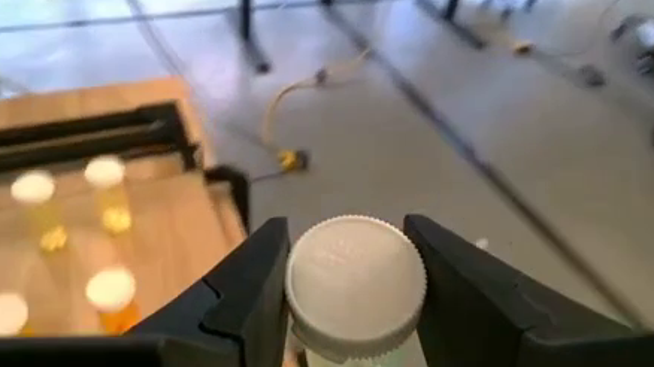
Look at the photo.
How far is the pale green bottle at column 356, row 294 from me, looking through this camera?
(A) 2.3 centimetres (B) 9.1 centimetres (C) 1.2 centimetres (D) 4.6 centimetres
(B)
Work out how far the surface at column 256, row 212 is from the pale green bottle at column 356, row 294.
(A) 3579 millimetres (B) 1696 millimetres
(B)
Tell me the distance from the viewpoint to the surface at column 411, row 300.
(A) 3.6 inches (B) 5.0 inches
(A)
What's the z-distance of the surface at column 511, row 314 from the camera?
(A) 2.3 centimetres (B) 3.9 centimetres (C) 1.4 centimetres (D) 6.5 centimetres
(D)
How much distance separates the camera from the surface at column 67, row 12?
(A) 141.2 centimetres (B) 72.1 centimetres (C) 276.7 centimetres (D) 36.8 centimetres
(C)
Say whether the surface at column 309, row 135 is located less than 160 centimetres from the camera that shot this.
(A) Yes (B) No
(B)
